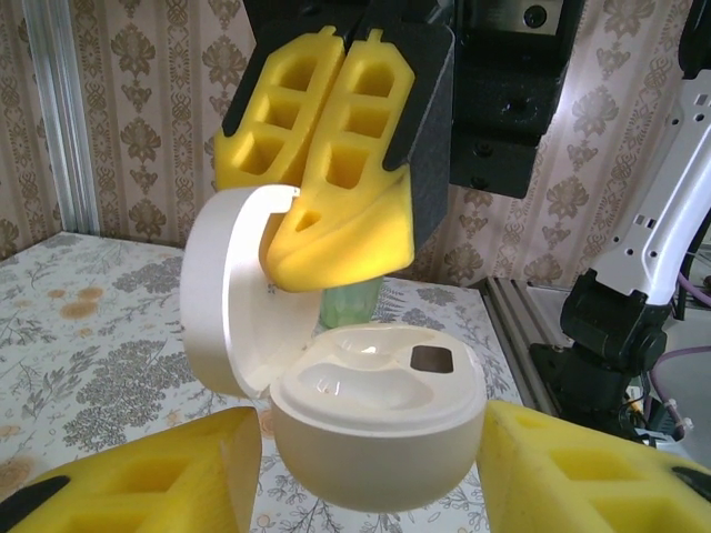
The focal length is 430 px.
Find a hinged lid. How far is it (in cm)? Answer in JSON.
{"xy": [248, 328], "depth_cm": 8.6}
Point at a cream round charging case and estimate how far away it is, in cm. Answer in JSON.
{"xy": [416, 380], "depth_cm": 7.5}
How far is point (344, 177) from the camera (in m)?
0.104
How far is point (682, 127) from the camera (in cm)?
35.7
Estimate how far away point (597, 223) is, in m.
0.715
